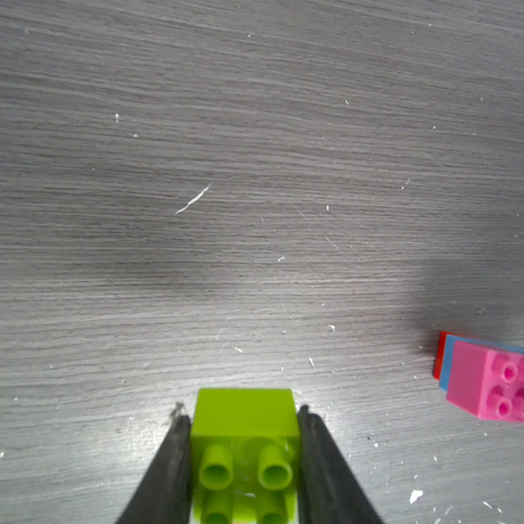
Question: Towing the pink brick seen at <494, 378> and the green brick seen at <247, 427> away from the lens together, is the green brick seen at <247, 427> the trailing one?
Answer: Yes

Question: To swap the places of the green brick seen at <247, 427> and the pink brick seen at <494, 378>, which way in the image must the green brick seen at <247, 427> move, right or left?
Answer: Right

Question: Is `depth(the green brick seen at <247, 427>) - depth(the pink brick seen at <494, 378>)` negative or positive?
Answer: Negative

